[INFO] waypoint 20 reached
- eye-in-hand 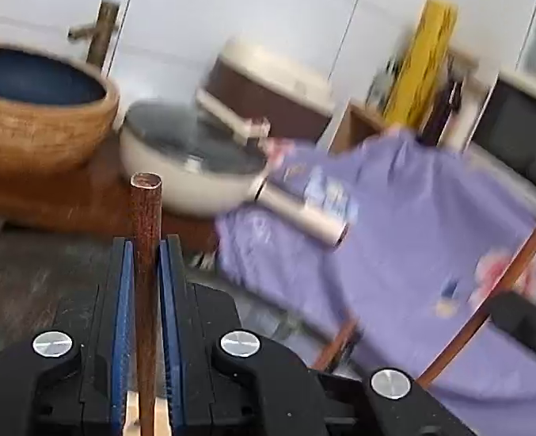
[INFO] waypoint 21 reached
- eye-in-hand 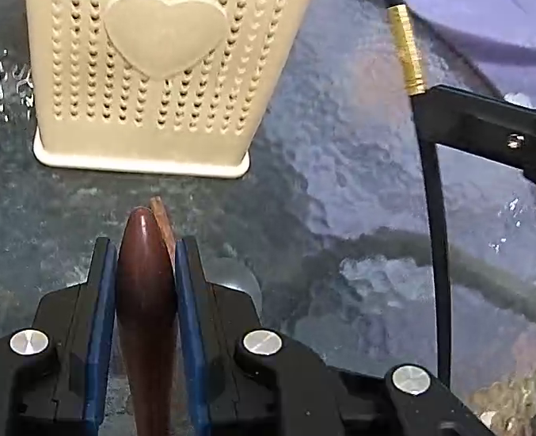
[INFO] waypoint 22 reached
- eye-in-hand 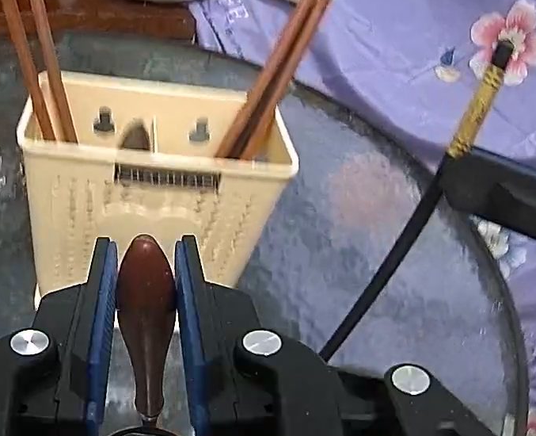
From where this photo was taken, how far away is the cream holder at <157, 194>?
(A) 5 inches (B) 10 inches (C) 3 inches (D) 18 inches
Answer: (B) 10 inches
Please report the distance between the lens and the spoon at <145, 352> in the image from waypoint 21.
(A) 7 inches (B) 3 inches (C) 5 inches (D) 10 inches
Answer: (C) 5 inches
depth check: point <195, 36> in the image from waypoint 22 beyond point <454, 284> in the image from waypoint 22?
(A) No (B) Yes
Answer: (B) Yes
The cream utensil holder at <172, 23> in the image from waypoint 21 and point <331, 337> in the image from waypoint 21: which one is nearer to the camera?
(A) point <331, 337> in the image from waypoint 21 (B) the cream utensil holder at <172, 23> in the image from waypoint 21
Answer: (B) the cream utensil holder at <172, 23> in the image from waypoint 21
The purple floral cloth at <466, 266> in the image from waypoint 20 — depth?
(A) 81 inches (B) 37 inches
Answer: (B) 37 inches
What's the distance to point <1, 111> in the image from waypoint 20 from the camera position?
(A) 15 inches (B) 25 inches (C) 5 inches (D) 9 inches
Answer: (B) 25 inches
